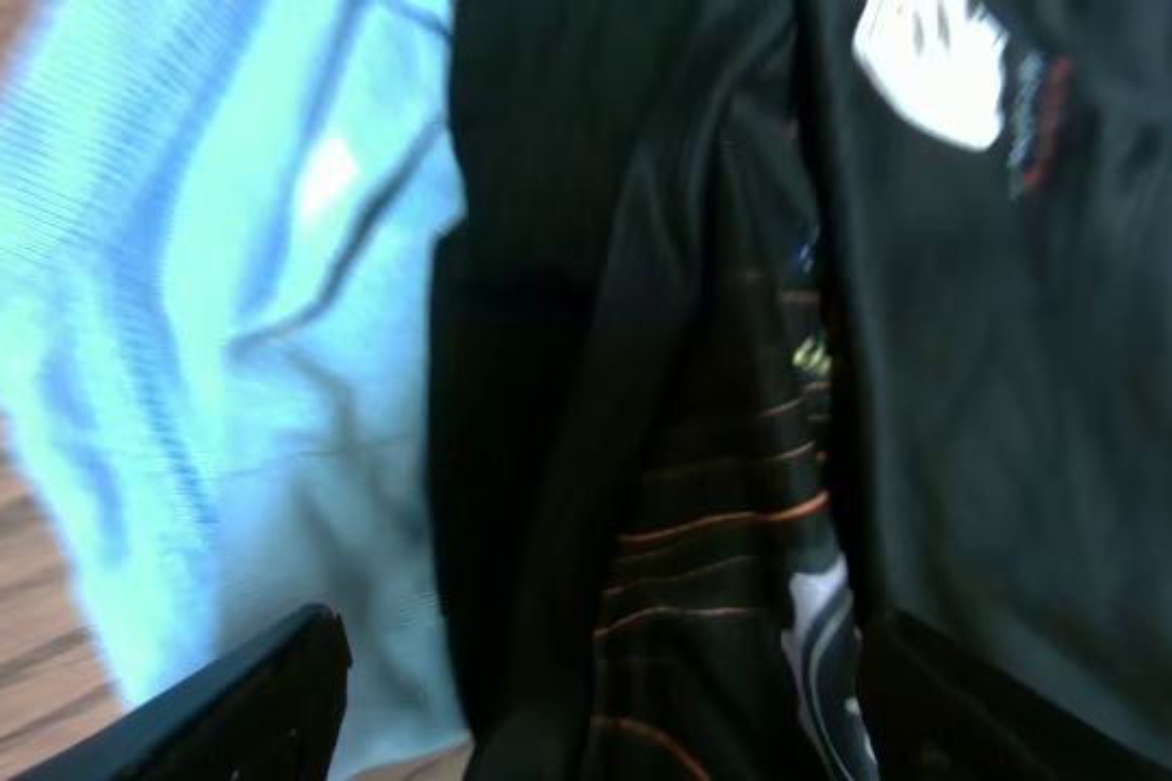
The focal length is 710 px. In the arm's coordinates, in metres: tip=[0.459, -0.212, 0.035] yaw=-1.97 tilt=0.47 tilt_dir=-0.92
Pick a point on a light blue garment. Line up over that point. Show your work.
Light blue garment: pixel (205, 148)
Spot straight below the gripper: (567, 595)
Error right in the picture ≈ -0.058 m
Error up in the picture ≈ 0.073 m
Picture right, in the arm's axes = (cos(yaw), sin(yaw)) = (cos(-1.97), sin(-1.97)) = (-0.389, -0.921)
Picture up, in the arm's axes = (-sin(yaw), cos(yaw)) = (0.921, -0.389)
Move = error right × picture right + error up × picture up = -0.058 × (-0.389, -0.921) + 0.073 × (0.921, -0.389) = (0.090, 0.025) m
Target = tip + move = (0.459, -0.212) + (0.090, 0.025) = (0.549, -0.187) m
Distance to move = √(0.090² + 0.025²) = 0.093 m
Lined up before the move (within 0.02 m)? 0.093 ≥ 0.02, so no
